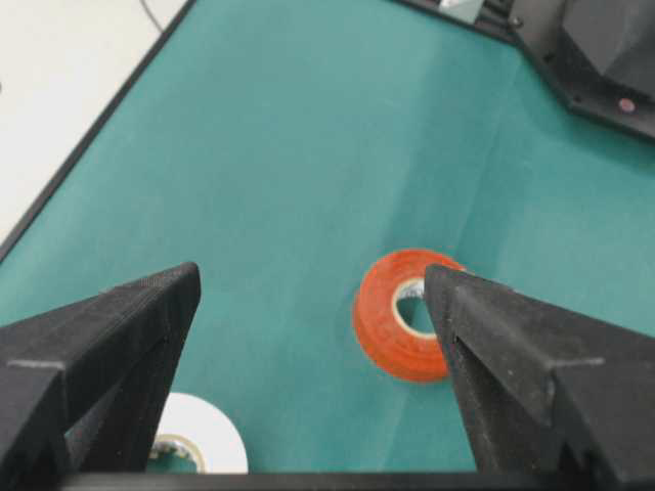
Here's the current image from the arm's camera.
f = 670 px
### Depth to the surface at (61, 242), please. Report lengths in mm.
About 358 millimetres

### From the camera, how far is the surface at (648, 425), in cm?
About 7.8 centimetres

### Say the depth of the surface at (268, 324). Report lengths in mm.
About 358 millimetres

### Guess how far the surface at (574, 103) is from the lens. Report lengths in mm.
About 440 millimetres

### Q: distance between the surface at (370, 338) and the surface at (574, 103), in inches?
About 8.8 inches

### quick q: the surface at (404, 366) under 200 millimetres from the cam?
No

